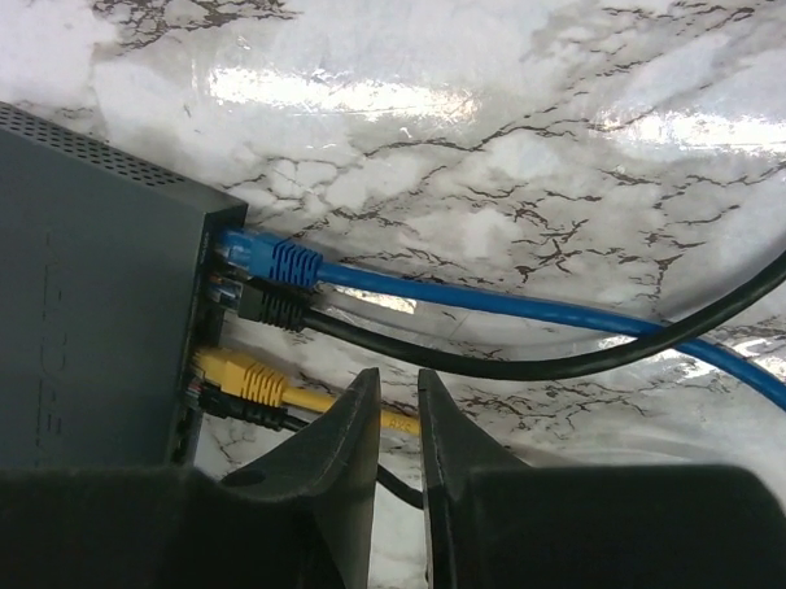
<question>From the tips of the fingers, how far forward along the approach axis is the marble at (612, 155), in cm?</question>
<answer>4.8cm.</answer>
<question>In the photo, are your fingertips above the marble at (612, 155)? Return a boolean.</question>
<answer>False.</answer>
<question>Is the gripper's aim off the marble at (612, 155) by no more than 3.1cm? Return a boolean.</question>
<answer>False</answer>
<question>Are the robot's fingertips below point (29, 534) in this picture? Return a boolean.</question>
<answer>False.</answer>
